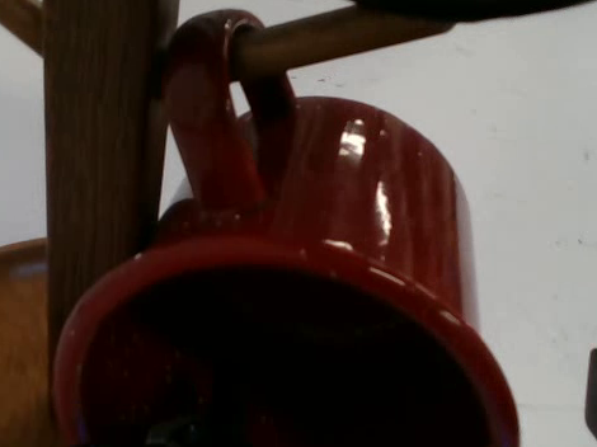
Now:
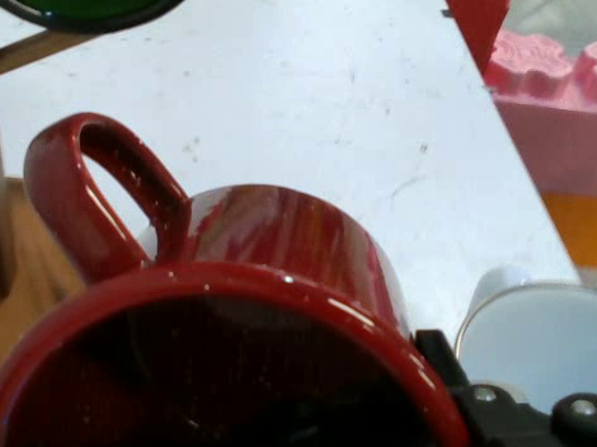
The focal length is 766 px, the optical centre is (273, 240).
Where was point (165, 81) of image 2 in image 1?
hidden
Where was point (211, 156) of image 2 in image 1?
hidden
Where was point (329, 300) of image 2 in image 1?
moved
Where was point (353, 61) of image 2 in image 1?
[583, 135]
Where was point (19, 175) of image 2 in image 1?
hidden
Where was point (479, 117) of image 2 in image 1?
out of view
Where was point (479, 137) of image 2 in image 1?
out of view
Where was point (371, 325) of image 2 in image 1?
moved
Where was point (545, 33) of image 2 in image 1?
out of view
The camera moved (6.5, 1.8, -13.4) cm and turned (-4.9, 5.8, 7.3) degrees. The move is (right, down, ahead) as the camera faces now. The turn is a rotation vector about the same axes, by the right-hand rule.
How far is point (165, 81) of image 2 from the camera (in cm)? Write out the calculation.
Same point in image 1: hidden, so can't triangulate
Depth by eye ≈ 56.2 cm
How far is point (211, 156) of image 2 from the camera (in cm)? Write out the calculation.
Same point in image 1: hidden, so can't triangulate
Depth by eye ≈ 50.2 cm
